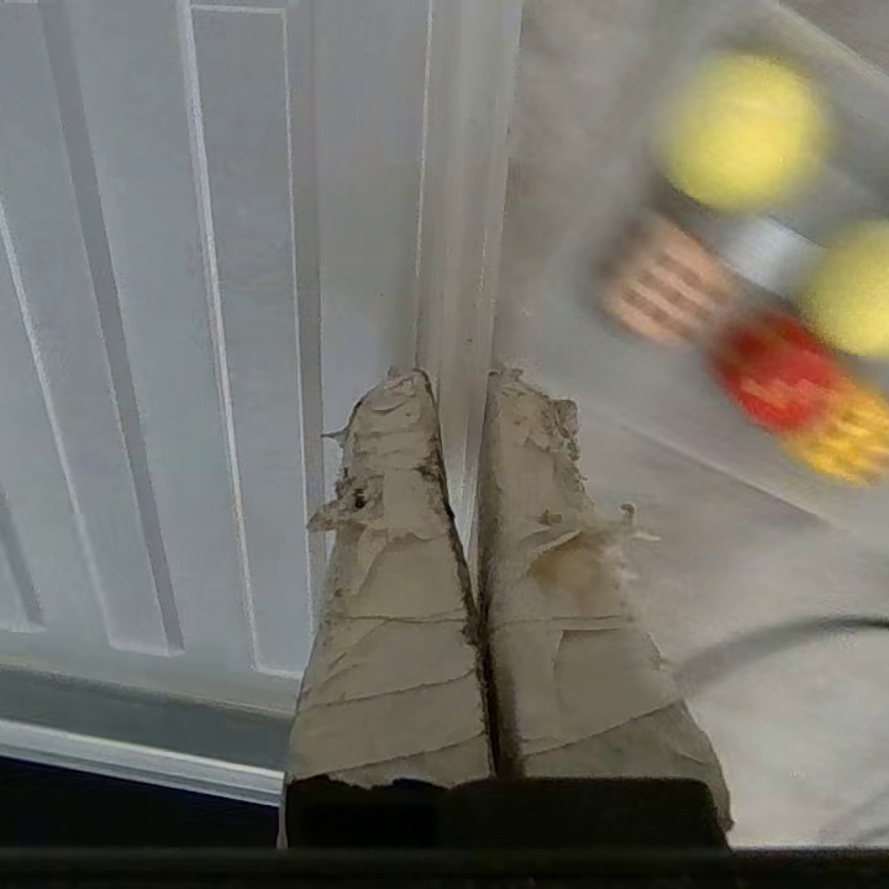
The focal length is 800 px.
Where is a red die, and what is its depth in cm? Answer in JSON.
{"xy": [776, 368], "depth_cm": 42.0}
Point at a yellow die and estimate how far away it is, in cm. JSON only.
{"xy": [858, 442], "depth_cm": 43.0}
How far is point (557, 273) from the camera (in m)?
0.404
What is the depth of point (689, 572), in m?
0.502
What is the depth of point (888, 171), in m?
0.373
